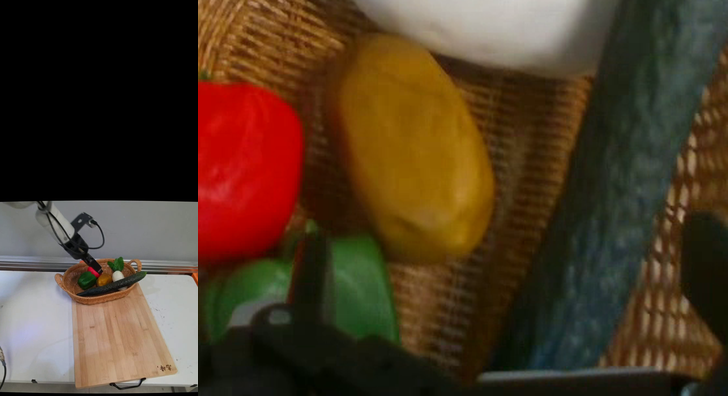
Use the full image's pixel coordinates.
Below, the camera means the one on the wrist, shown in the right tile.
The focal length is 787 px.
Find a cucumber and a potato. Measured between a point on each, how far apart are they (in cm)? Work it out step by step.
Cucumber: at (651, 103), depth ≈ 26.7 cm
Potato: at (412, 145), depth ≈ 27.6 cm
Offset across the image ≈ 8.1 cm
Depth offset = 27.6 − 26.7 = 0.9 cm
Straight-line distance = √(offset across the image² + depth offset²) = √(8.1² + 0.9²) = 8.1 cm
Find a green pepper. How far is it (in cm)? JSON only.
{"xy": [357, 289], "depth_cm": 26.7}
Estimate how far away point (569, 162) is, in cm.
28.3
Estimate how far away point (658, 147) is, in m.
0.267
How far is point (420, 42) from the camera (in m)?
0.319
